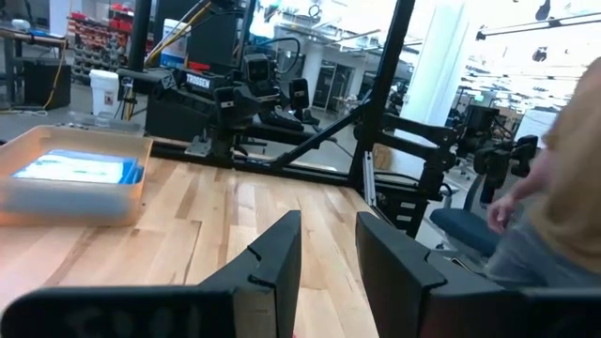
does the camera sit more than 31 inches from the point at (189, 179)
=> no
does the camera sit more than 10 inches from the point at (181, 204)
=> yes
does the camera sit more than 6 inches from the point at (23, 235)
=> yes
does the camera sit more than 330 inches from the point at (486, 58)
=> no
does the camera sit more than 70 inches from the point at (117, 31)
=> yes
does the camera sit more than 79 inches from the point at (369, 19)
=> yes
